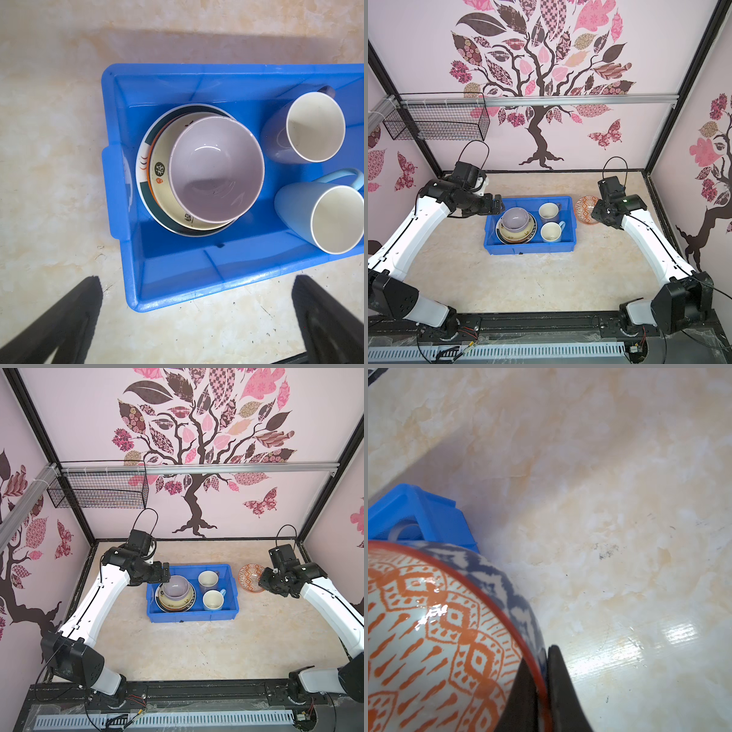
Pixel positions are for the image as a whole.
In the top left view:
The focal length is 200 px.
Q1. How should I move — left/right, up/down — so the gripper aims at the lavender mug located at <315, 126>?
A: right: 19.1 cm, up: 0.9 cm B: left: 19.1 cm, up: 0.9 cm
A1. A

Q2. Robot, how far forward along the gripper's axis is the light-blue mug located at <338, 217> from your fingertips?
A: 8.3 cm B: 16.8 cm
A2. B

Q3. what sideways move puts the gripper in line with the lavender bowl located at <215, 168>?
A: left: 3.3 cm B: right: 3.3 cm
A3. B

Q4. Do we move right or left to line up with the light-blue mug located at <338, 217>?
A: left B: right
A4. B

